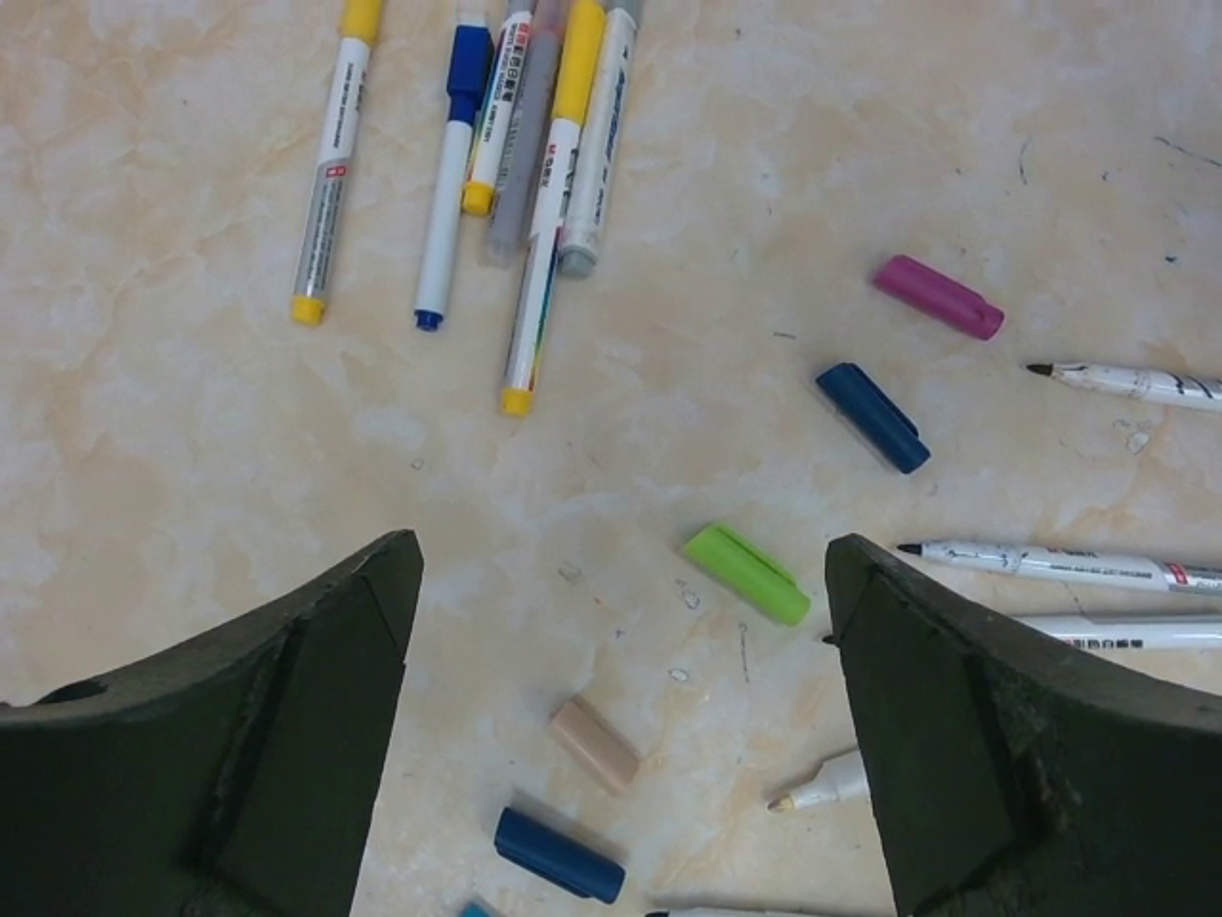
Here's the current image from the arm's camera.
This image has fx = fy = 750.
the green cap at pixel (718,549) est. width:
14 millimeters
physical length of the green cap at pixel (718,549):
41 millimeters
